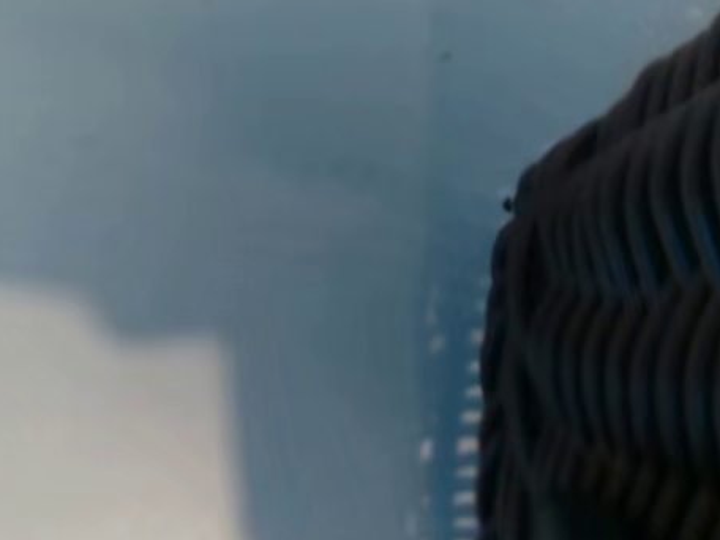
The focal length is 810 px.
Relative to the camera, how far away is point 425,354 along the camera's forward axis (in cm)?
15.3

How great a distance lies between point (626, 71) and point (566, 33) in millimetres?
14

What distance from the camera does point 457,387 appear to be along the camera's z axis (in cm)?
15.6

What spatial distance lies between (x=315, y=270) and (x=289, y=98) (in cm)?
3.0

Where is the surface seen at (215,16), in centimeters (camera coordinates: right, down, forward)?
(-2.3, -4.1, 13.2)

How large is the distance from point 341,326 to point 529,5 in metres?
0.07

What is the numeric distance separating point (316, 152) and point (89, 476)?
2.69 inches

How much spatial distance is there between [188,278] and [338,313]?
0.03m

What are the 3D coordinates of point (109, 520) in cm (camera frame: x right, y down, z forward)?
(-4.4, 4.4, 14.2)

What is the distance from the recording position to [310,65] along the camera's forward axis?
0.14 m

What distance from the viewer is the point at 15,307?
0.13 metres

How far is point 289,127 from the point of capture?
13.8cm

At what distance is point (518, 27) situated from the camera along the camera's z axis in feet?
0.48

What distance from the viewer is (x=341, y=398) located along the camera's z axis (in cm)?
15.0

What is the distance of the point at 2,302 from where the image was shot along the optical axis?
13.1 centimetres

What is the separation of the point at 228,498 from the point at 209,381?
0.074 feet

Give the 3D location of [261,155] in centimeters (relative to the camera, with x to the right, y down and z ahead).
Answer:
(-1.7, -1.9, 13.7)

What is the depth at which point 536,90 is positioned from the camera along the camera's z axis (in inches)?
5.89
